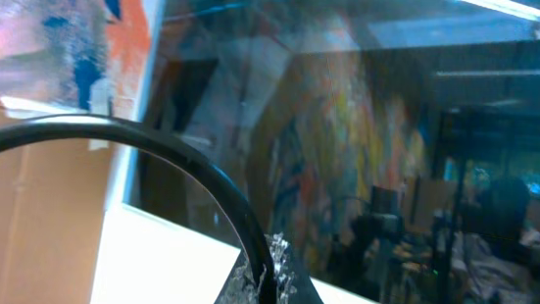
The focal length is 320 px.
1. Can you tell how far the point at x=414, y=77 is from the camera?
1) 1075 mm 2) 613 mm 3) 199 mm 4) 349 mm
2) 613 mm
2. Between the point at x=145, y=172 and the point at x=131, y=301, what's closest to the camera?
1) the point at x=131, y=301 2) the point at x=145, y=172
1) the point at x=131, y=301
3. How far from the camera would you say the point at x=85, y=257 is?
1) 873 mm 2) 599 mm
1) 873 mm
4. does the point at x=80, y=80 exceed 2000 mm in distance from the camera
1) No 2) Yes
1) No
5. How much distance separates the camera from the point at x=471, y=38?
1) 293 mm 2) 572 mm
2) 572 mm
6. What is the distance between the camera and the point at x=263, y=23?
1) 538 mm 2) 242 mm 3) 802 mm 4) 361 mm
3) 802 mm
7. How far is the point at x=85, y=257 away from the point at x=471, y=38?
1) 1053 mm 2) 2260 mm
1) 1053 mm
